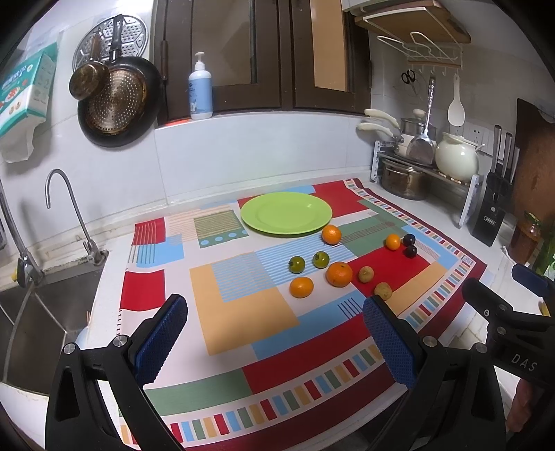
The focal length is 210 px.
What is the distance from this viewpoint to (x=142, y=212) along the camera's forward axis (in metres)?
0.477

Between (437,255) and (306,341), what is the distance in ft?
1.151

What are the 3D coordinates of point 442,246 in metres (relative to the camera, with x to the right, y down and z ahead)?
(0.393, 0.026, 0.390)

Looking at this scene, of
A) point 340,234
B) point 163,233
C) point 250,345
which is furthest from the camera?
point 163,233

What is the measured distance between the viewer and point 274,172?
1.959ft

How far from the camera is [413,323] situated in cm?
24.2

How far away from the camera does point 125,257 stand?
39.1cm

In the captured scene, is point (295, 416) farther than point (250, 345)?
No

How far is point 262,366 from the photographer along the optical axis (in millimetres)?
214

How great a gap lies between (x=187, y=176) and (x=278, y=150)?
0.259 metres

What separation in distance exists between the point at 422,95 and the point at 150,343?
88.5cm

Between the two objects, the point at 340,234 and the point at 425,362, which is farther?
the point at 340,234

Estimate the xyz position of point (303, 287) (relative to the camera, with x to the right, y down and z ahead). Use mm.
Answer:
(40, 72, 294)

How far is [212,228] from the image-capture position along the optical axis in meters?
0.474

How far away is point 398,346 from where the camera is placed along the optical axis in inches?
2.57

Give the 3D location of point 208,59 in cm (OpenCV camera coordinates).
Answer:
(-18.5, -48.6, 41.8)

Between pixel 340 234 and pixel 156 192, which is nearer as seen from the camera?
pixel 340 234

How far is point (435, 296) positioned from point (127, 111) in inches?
27.45

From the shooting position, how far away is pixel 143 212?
0.477 m

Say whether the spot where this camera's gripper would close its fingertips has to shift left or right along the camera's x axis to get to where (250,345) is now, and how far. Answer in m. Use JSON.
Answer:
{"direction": "left", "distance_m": 0.030}

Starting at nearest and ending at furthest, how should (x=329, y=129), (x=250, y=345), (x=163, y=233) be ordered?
1. (x=250, y=345)
2. (x=163, y=233)
3. (x=329, y=129)

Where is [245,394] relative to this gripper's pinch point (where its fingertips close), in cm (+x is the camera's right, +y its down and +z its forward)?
(-3.2, 13.7, 5.2)

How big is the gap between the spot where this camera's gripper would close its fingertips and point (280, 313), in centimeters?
16.8

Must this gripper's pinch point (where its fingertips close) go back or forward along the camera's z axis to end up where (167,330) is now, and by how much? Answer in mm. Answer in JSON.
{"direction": "back", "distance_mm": 50}

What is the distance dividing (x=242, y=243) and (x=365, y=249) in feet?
0.812

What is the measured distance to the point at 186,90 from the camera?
1.408ft

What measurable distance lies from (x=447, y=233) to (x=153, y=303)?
0.683 metres
